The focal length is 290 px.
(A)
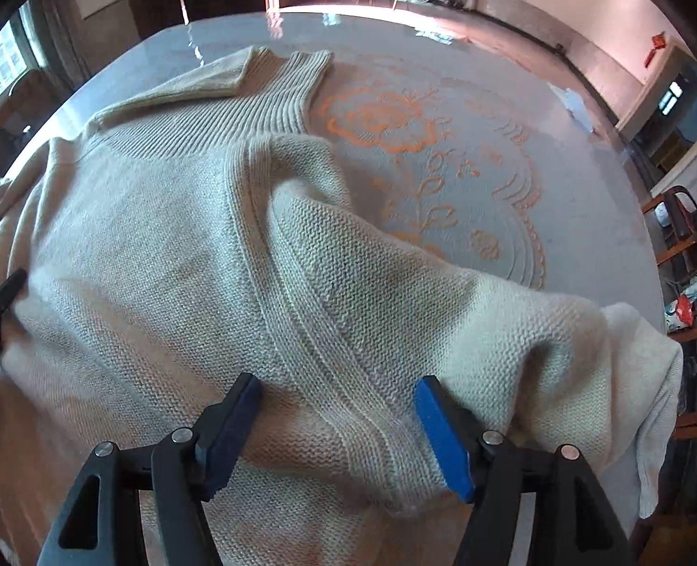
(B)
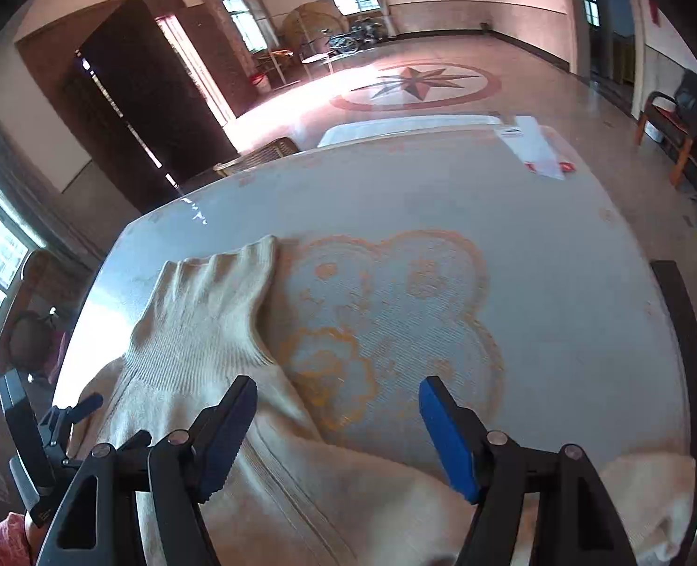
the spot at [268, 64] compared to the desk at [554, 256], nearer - The desk at [554, 256]
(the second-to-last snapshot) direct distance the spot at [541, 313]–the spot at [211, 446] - 4.3 inches
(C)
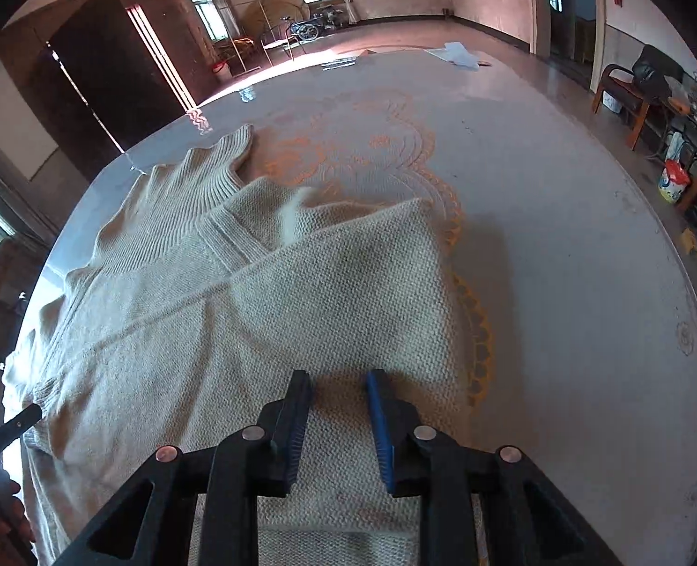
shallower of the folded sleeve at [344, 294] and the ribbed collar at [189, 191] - The folded sleeve
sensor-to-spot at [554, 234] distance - 5.5 inches
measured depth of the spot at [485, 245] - 5.7 inches
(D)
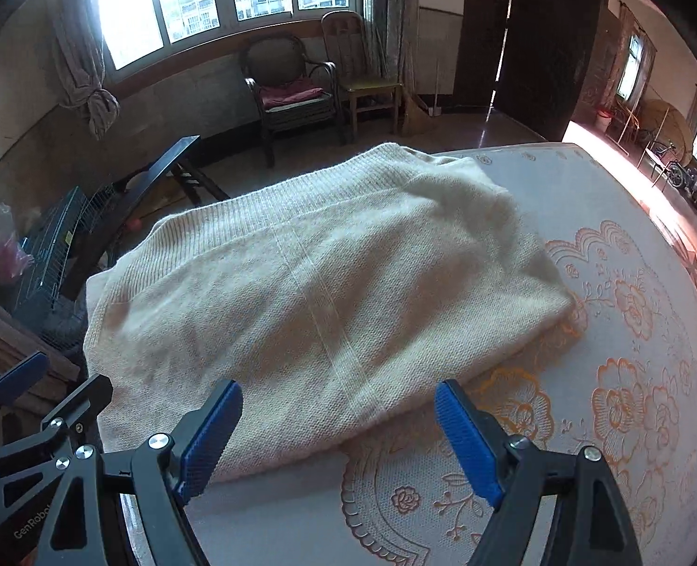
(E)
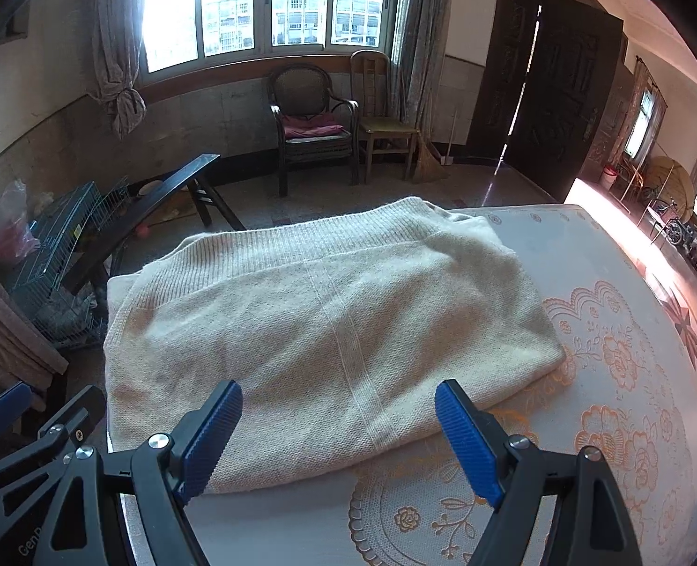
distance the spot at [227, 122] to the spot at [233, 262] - 79.2 inches
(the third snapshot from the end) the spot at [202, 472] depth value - 2.3 inches
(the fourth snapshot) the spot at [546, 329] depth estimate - 8.3 inches
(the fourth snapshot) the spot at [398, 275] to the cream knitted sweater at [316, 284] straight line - 2.5 inches
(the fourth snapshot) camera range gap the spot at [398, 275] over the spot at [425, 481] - 2.3 inches
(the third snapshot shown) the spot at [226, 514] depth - 1.6 inches
